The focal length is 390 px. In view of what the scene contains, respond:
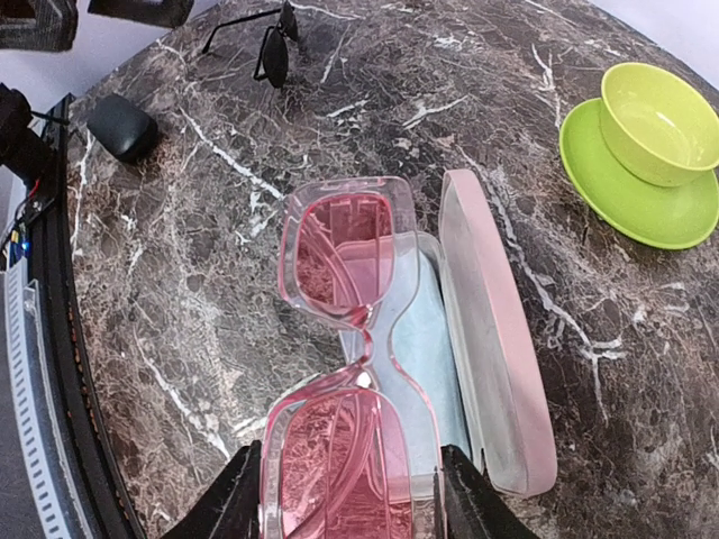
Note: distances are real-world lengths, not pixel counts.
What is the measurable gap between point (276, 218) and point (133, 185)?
0.613 feet

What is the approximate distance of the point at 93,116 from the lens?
15.27 inches

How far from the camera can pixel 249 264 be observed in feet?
0.929

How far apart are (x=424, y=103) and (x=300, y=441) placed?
1.015 feet

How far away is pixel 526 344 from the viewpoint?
143 millimetres

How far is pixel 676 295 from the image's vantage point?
0.205 meters

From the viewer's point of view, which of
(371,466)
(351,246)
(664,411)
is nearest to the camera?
(371,466)

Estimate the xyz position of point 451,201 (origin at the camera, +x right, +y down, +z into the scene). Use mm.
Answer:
(54, -36, 196)

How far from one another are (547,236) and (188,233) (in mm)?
285

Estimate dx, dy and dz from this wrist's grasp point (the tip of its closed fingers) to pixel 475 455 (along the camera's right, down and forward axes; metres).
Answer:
(0.070, 0.051, 0.097)

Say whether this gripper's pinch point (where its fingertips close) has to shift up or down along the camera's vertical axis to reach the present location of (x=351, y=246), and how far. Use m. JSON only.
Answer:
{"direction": "up", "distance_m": 0.060}

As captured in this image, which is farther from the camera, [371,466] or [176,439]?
[176,439]

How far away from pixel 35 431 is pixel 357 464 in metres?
0.359

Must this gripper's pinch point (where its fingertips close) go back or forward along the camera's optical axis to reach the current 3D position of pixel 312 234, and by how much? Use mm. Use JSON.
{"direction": "forward", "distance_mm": 36}

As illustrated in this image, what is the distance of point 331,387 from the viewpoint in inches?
3.70

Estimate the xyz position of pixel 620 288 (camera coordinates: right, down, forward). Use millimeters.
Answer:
(186, 12, 218)

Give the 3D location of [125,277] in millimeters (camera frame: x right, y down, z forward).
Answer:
(-200, 7, 306)

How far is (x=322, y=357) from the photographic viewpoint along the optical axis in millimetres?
243

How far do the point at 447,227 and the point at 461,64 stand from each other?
21.8 centimetres

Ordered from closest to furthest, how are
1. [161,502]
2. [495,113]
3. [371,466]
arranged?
[371,466], [161,502], [495,113]

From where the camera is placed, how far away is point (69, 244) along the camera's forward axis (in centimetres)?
34.5

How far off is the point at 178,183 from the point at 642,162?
0.393 meters

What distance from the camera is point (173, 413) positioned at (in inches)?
9.65

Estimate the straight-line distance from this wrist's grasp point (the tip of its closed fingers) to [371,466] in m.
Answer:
0.013

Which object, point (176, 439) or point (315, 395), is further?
point (176, 439)

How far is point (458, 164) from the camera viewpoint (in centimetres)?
28.4
